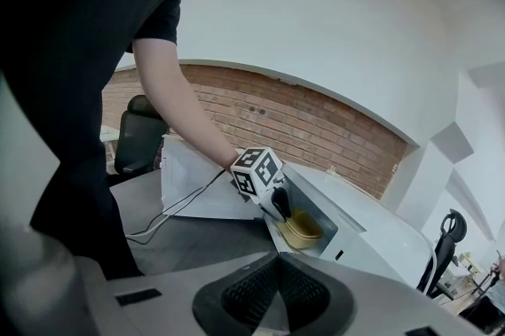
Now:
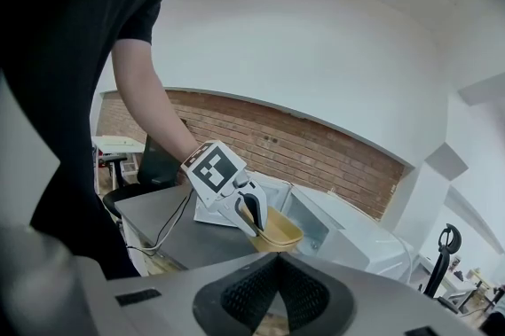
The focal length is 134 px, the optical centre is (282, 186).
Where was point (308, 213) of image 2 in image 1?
[303, 197]
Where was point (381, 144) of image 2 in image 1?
[385, 117]
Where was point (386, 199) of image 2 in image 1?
[387, 179]
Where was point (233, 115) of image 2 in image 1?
[213, 85]
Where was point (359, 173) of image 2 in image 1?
[359, 149]
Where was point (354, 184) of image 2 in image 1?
[353, 162]
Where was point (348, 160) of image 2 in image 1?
[347, 134]
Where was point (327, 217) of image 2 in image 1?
[336, 209]
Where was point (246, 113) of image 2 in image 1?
[227, 82]
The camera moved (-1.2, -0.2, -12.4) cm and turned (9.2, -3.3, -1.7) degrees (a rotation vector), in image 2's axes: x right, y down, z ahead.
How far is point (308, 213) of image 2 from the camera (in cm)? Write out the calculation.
Match in image 1: (303, 197)
Lens distortion: small
Without the rotation = (303, 197) rotated by (-9.2, 3.3, 1.7) degrees = (311, 220)
Shift in y = 220 − 213 = 7 px, too small to triangulate
Depth ≈ 59.7 cm
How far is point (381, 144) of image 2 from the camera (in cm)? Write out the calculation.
Match in image 1: (385, 117)
Lens distortion: too large to triangulate
Depth ≈ 76.6 cm
